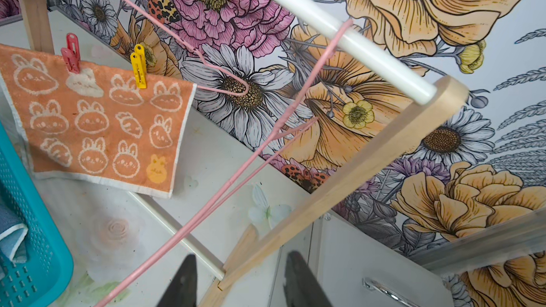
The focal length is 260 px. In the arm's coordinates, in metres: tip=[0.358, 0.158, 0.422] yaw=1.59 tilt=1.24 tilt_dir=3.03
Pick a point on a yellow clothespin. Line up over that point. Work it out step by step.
Yellow clothespin: at (138, 65)
Going straight down, the gripper lands: below the picture
Gap right in the picture: about -0.093 m
Gap up in the picture: about 0.242 m
Picture right, in the arm's axes = (cos(yaw), sin(yaw)) = (cos(1.59), sin(1.59)) = (-0.019, 1.000)
Picture up, in the arm's axes = (-sin(yaw), cos(yaw)) = (-1.000, -0.019)
Move = gap right * picture right + gap up * picture up = -0.093 * (-0.019, 1.000) + 0.242 * (-1.000, -0.019) = (-0.240, -0.098) m
Goal = tip + move = (0.358, 0.158) + (-0.240, -0.098) = (0.118, 0.060) m
Length of the move = sqrt((-0.240)^2 + (-0.098)^2) = 0.259 m
Lined up to begin with (within 0.02 m)? 0.259 >= 0.02, so no
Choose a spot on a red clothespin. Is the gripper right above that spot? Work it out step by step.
Red clothespin: at (70, 53)
Going straight down, the gripper lands: below the picture
Gap right in the picture: about -0.174 m
Gap up in the picture: about 0.244 m
Picture right, in the arm's axes = (cos(yaw), sin(yaw)) = (cos(1.59), sin(1.59)) = (-0.019, 1.000)
Picture up, in the arm's axes = (-sin(yaw), cos(yaw)) = (-1.000, -0.019)
Move = gap right * picture right + gap up * picture up = -0.174 * (-0.019, 1.000) + 0.244 * (-1.000, -0.019) = (-0.241, -0.179) m
Goal = tip + move = (0.358, 0.158) + (-0.241, -0.179) = (0.117, -0.021) m
Length of the move = sqrt((-0.241)^2 + (-0.179)^2) = 0.300 m
Lined up (within 0.02 m)? 0.300 >= 0.02, so no
